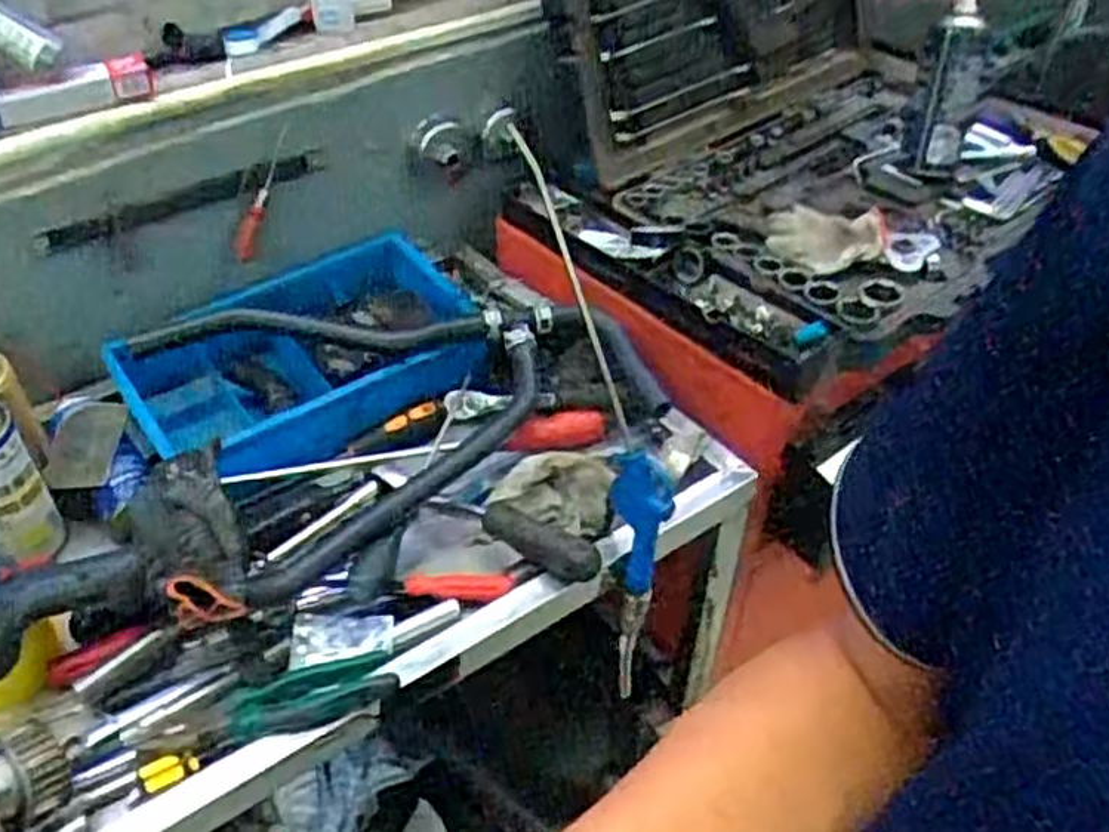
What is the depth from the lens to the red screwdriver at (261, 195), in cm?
102.2
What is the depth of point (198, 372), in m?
0.945
